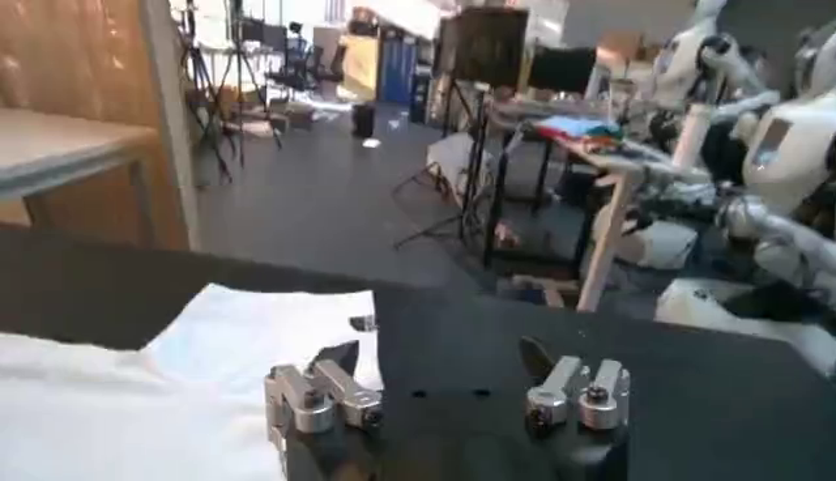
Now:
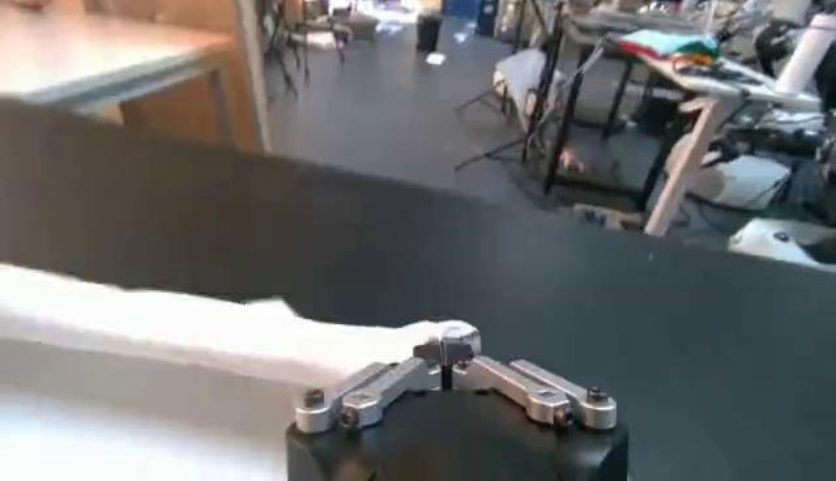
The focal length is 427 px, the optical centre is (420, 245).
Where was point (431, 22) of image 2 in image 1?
[366, 110]
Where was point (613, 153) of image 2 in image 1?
[544, 225]
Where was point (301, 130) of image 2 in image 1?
[235, 216]
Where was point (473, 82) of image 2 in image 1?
[408, 164]
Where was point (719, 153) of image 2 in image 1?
[635, 222]
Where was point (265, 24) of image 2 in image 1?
[199, 115]
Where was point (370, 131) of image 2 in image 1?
[308, 214]
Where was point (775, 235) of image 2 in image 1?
[695, 293]
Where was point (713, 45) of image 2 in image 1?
[616, 128]
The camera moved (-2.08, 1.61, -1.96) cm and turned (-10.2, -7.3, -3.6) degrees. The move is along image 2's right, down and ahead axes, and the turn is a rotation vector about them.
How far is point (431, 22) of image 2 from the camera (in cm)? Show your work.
Match in image 1: (366, 110)
Lens distortion: small
Without the rotation = (366, 110) rotated by (10.2, 7.3, 3.6) degrees = (430, 20)
Shift in y = 20 - 22 = -2 px, too small to triangulate
Depth ≈ 459.7 cm
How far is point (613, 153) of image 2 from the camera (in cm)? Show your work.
Match in image 1: (544, 225)
Lens distortion: small
Without the rotation = (544, 225) rotated by (10.2, 7.3, 3.6) degrees = (613, 155)
Shift in y = 155 - 153 = 2 px, too small to triangulate
Depth ≈ 293.8 cm
